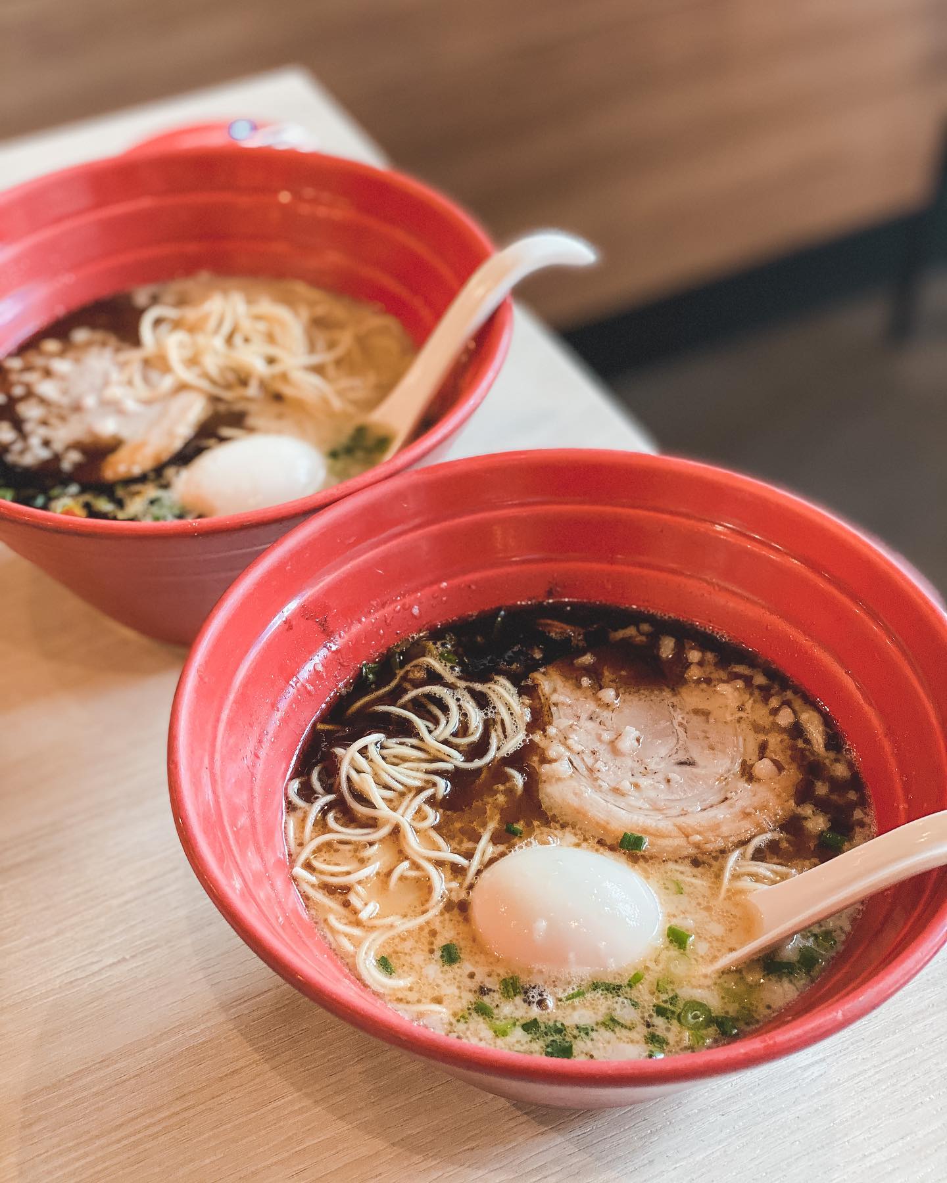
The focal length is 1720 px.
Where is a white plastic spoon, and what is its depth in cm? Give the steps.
Position in the image: (467, 324)
Endpoints: (373, 436), (556, 232)
Span in pixels = √((556 - 373)² + (436 - 232)²) = 274 px
Physical span ≈ 9.3 cm
Depth = focal length · physical span / span in pixels = 1720 · 9.3 / 274 = 58.4 cm
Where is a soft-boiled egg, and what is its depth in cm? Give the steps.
Position in the image: (565, 910)
Endpoints: (470, 900), (659, 922)
Span in pixels = √((659 - 470)² + (922 - 900)²) = 190 px
Physical span ≈ 5.2 cm
Depth = focal length · physical span / span in pixels = 1720 · 5.2 / 190 = 47.1 cm
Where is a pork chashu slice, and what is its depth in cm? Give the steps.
Position in the image: (662, 762)
Endpoints: (541, 736), (792, 792)
Span in pixels = √((792 - 541)² + (792 - 736)²) = 257 px
Physical span ≈ 7.6 cm
Depth = focal length · physical span / span in pixels = 1720 · 7.6 / 257 = 50.9 cm
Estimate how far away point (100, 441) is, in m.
0.633
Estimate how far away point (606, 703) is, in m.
0.526
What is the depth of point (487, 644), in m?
0.537
